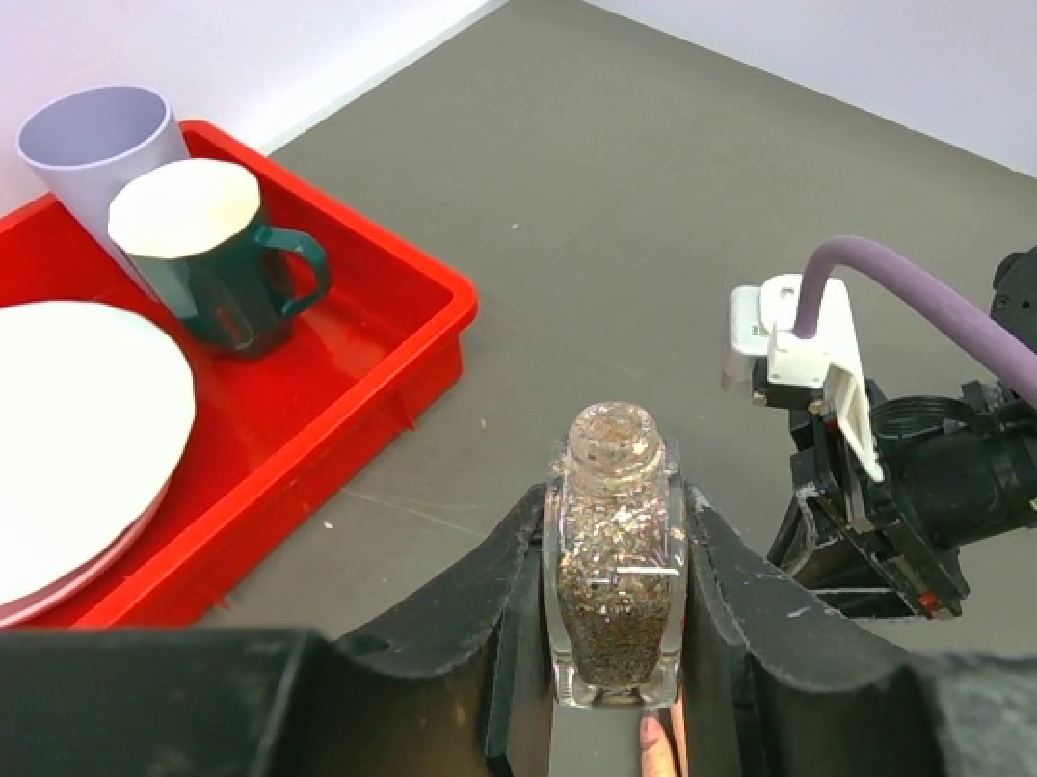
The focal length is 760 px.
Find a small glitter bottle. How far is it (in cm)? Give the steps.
Location: (613, 515)
Opposite edges: (615, 403), (615, 704)
Apparent size = 704 - 403 = 301 px
True size: about 4.5 cm
Depth = focal length * true size / apparent size = 760 * 4.5 / 301 = 11.4 cm
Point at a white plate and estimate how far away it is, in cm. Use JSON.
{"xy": [91, 405], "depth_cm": 45.4}
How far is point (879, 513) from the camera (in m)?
0.27
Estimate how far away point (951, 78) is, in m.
0.66
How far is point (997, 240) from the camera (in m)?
0.61
